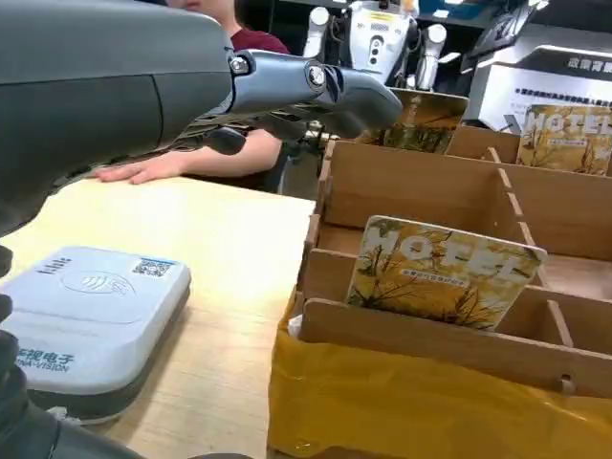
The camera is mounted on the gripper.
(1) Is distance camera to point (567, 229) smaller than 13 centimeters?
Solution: no
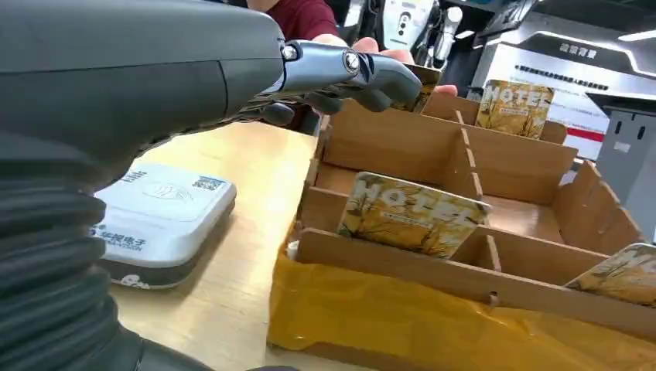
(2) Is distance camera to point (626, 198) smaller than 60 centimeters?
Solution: no
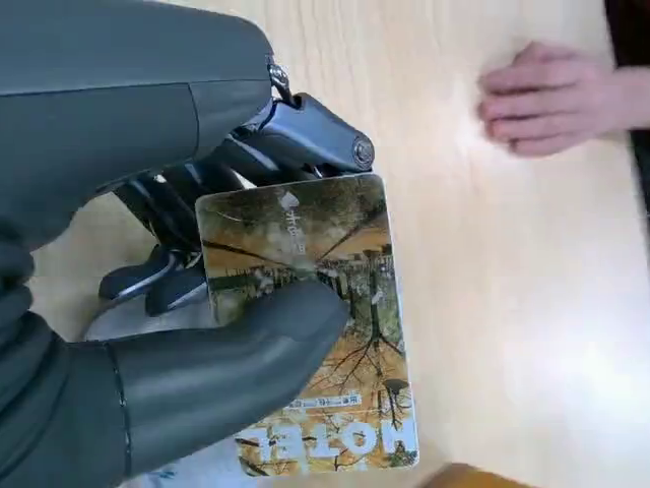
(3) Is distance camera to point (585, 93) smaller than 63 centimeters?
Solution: yes
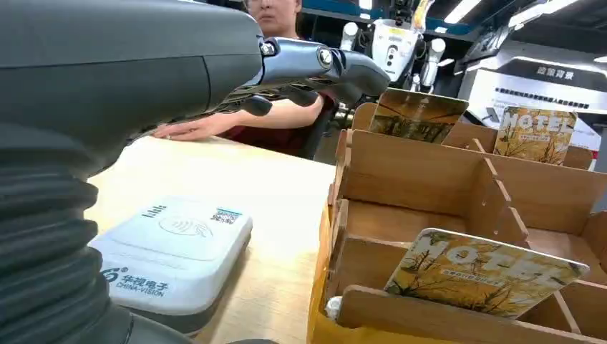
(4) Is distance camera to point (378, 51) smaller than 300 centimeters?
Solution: yes
